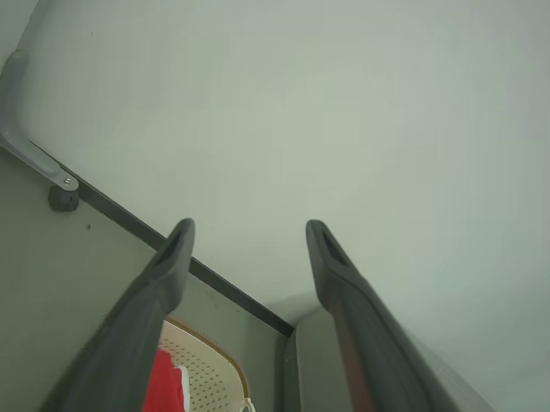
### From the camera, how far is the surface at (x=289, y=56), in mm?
Around 504 mm.

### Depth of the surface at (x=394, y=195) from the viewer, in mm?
The depth is 642 mm.

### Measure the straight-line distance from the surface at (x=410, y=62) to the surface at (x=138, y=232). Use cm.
Somewhere around 69.5 cm.

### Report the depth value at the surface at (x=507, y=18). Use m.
It's roughly 0.474 m from the lens.

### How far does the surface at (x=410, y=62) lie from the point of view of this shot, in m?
About 0.509 m.

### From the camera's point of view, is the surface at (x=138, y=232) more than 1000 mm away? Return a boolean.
False

